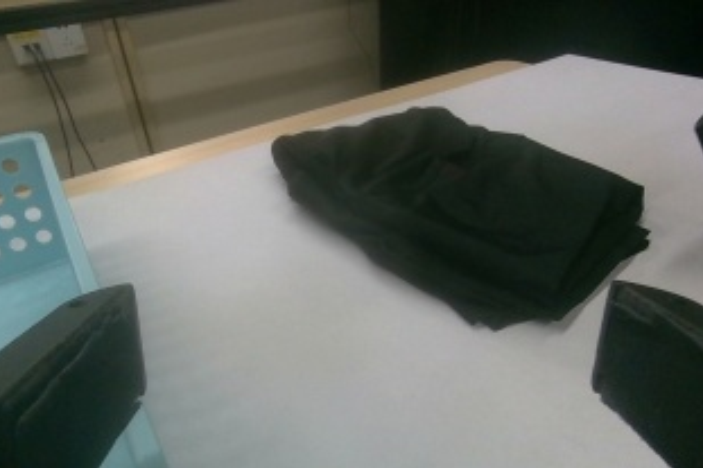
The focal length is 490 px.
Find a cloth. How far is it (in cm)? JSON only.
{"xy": [473, 222], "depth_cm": 27.9}
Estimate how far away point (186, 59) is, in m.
1.446
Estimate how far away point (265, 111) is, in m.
1.674
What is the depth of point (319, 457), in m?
0.195
